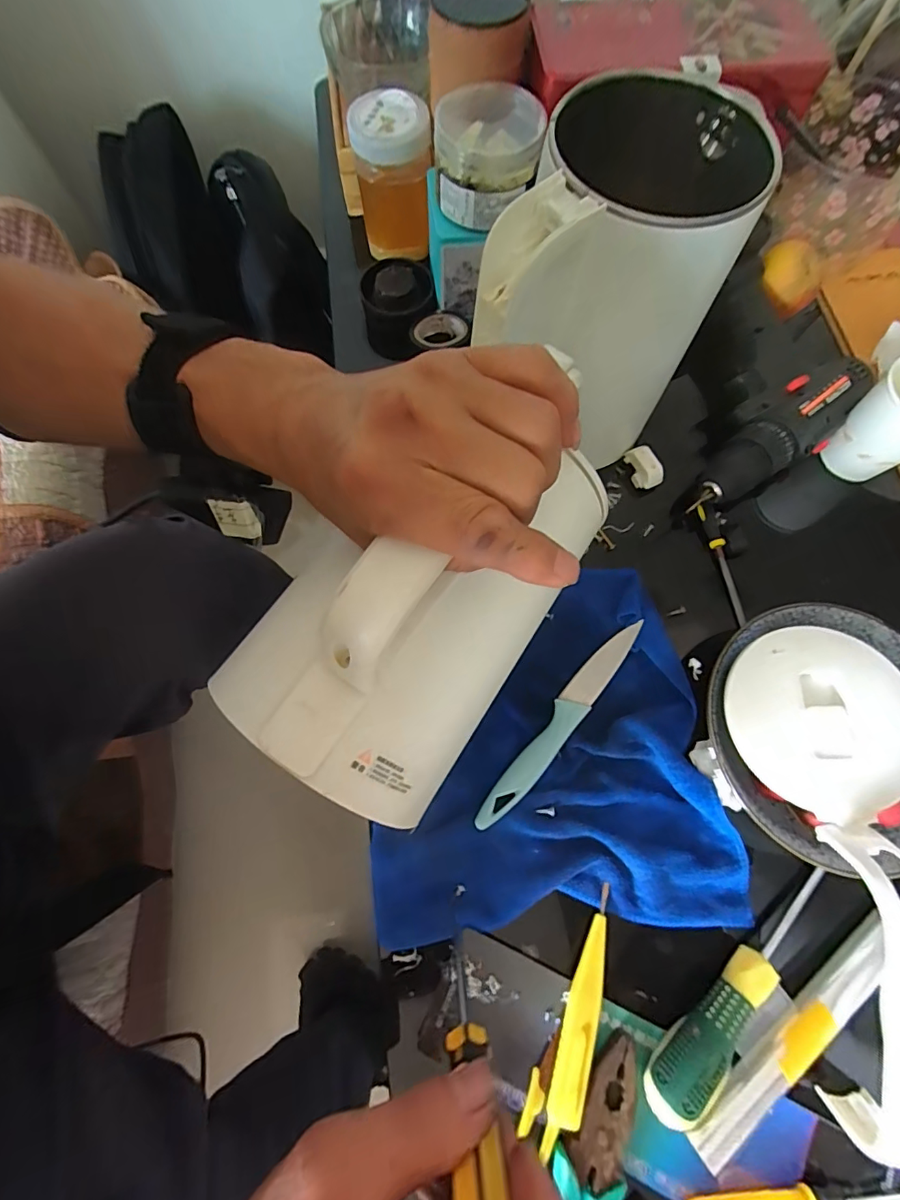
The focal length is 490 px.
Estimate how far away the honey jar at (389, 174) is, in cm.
46.6
